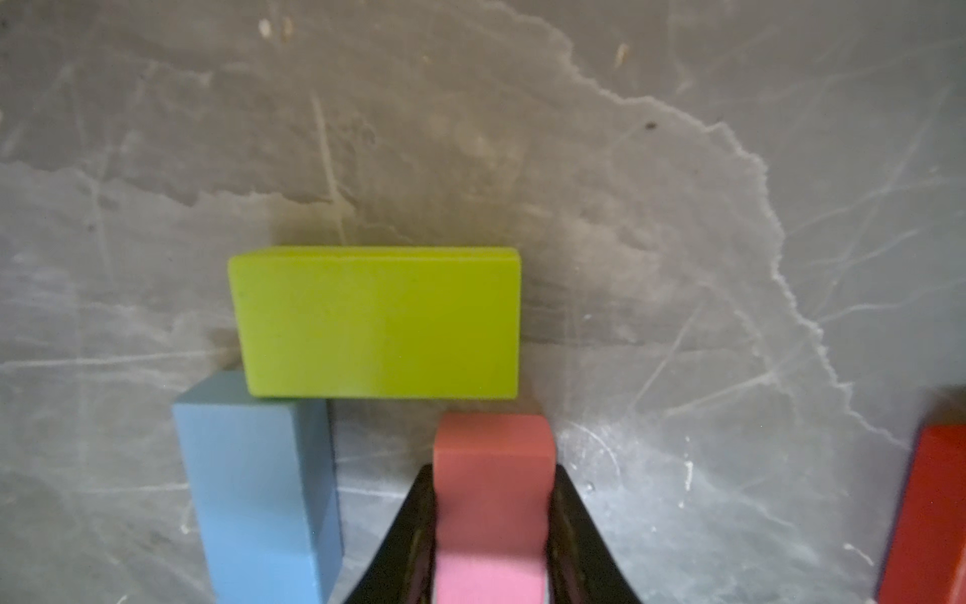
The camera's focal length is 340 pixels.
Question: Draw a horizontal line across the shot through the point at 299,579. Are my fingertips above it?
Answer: yes

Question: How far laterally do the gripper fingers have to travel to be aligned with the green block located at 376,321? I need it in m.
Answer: left 0.023 m

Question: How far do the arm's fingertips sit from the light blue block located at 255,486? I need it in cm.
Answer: 5.8 cm

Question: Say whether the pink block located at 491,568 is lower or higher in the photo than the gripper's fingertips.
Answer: lower

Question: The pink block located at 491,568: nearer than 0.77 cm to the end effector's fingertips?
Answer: no

